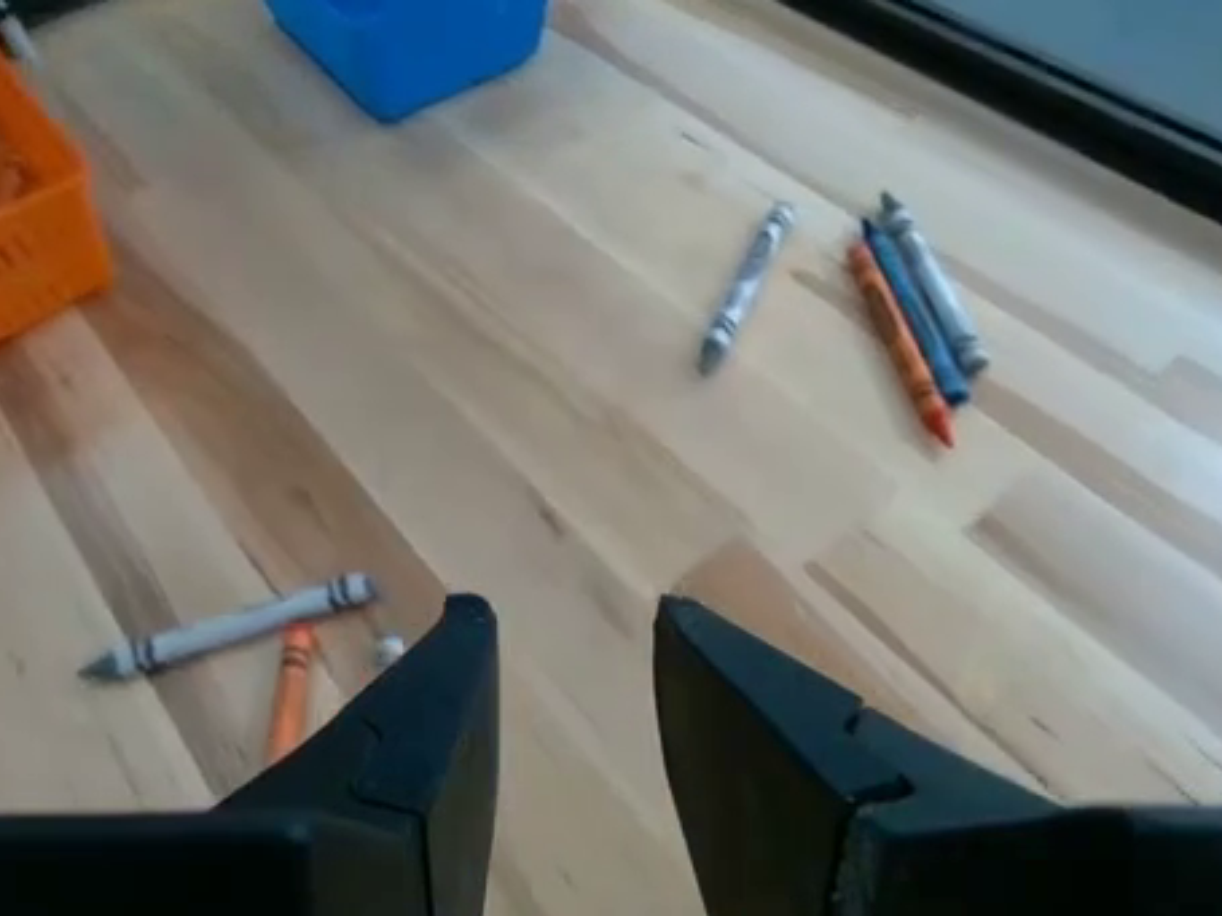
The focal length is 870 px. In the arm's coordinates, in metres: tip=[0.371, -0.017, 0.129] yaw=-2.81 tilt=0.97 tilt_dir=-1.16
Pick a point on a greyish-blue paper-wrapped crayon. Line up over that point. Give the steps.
Greyish-blue paper-wrapped crayon: pixel (938, 358)
Where the gripper would land: (608, 861)
Offset right in the image ≈ 0.124 m
Offset up in the image ≈ 0.157 m
Image right, in the arm's axes = (cos(yaw), sin(yaw)) = (cos(-2.81), sin(-2.81)) = (-0.946, -0.326)
Image up, in the arm's axes = (-sin(yaw), cos(yaw)) = (0.326, -0.946)
Move = offset right × image right + offset up × image up = 0.124 × (-0.946, -0.326) + 0.157 × (0.326, -0.946) = (-0.066, -0.189) m
New position = tip + move = (0.371, -0.017) + (-0.066, -0.189) = (0.305, -0.206) m
Length of the move = √((-0.066)² + (-0.189)²) = 0.200 m
Lined up already (within 0.02 m)? 0.200 ≥ 0.02, so no
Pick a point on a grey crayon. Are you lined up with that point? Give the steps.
Grey crayon: pixel (753, 267)
Where the gripper would land: (608, 861)
Offset right in the image ≈ 0.069 m
Offset up in the image ≈ 0.207 m
Image right, in the arm's axes = (cos(yaw), sin(yaw)) = (cos(-2.81), sin(-2.81)) = (-0.946, -0.326)
Image up, in the arm's axes = (-sin(yaw), cos(yaw)) = (0.326, -0.946)
Move = offset right × image right + offset up × image up = 0.069 × (-0.946, -0.326) + 0.207 × (0.326, -0.946) = (0.002, -0.218) m
New position = tip + move = (0.371, -0.017) + (0.002, -0.218) = (0.373, -0.235) m
Length of the move = √(0.002² + (-0.218)²) = 0.218 m
Lined up (within 0.02 m)? 0.218 ≥ 0.02, so no
